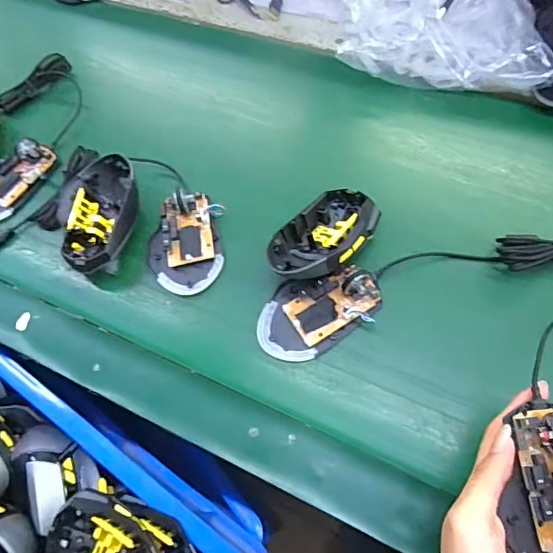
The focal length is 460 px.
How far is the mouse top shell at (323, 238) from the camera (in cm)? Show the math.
Endpoints: (277, 274), (370, 198)
Physical size ~ 10.9 cm
Size in pixels = sqrt((370 - 277)**2 + (274 - 198)**2) = 120 px
Distance from the camera = focal length * physical size / size in pixels = 460 * 10.9 / 120 = 41.8 cm
